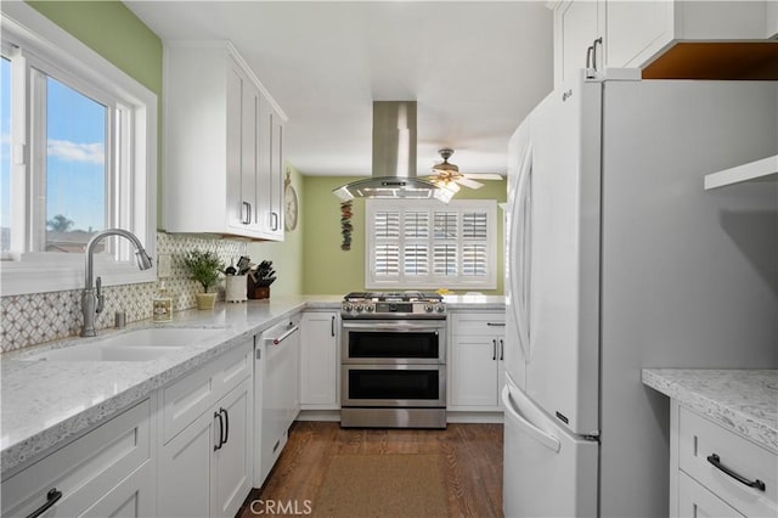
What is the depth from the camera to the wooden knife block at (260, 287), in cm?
350.8
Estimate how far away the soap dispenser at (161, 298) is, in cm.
216.4
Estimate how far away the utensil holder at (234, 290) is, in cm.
318.5
